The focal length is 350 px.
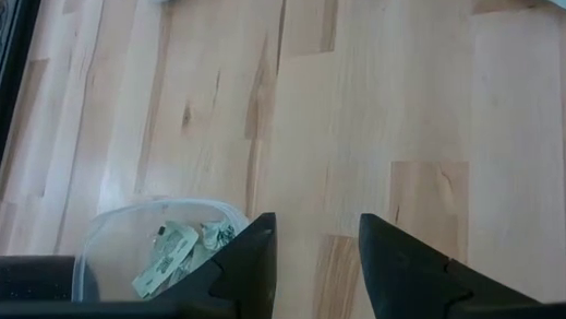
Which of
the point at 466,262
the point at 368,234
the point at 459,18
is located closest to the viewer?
the point at 368,234

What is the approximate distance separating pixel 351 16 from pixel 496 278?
18.8 centimetres

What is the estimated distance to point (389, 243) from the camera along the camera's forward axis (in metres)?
0.083

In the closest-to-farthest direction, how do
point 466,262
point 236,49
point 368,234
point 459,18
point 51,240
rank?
point 368,234, point 466,262, point 459,18, point 236,49, point 51,240

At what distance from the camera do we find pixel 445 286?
0.062 meters

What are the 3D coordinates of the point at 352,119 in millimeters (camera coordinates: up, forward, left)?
(26, 234, -46)

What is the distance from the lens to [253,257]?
0.075m

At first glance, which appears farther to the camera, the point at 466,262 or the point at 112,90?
the point at 112,90

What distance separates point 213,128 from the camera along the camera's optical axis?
28.5cm

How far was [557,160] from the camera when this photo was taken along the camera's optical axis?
0.179m

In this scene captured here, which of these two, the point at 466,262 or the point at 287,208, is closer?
the point at 466,262

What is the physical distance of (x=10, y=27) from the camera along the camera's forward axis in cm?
43.6

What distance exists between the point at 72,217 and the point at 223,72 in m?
0.205

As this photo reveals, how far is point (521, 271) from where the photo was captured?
176 millimetres

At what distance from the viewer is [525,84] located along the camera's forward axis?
0.193 meters

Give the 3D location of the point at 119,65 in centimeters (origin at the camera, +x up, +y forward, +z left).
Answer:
(9.4, 35.6, 16.4)

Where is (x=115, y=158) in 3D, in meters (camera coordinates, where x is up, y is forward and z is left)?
(0.000, 0.329, 0.156)

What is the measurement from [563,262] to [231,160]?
0.210 metres

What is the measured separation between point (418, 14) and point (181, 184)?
0.213 meters

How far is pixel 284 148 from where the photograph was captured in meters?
0.253

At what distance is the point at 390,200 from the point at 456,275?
14.9 cm

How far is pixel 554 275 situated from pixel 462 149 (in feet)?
0.252

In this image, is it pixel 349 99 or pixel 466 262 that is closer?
pixel 466 262
